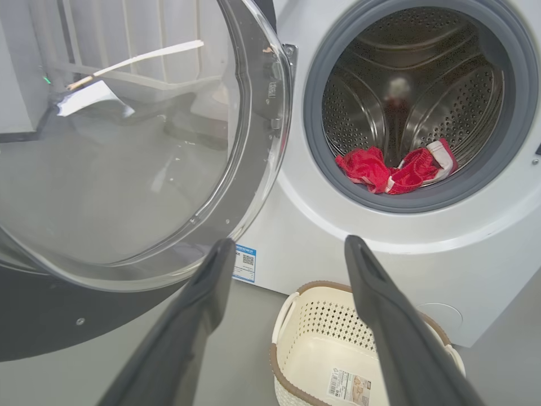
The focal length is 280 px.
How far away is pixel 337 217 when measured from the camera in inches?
20.99

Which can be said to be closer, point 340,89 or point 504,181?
point 504,181

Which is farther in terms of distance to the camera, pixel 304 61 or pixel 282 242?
pixel 282 242

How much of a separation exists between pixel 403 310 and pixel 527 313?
0.984 m

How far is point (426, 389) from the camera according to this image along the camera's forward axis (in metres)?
0.048

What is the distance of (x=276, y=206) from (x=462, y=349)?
557mm

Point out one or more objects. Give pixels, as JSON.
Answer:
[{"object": "open door", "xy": [106, 141]}]

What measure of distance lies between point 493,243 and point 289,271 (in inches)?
15.75

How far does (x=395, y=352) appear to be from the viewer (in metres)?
0.058

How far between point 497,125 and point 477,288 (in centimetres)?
30.4

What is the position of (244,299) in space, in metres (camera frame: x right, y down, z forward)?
(-0.062, 0.241, 0.680)

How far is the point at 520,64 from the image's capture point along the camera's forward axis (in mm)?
330

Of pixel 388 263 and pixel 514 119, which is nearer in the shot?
pixel 514 119

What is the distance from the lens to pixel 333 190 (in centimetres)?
51.4

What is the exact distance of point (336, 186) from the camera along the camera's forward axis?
1.658 feet

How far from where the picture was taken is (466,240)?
0.449 meters

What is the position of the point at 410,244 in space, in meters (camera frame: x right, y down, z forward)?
(0.270, 0.081, 0.500)

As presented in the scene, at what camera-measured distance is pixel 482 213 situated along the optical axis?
0.430 metres
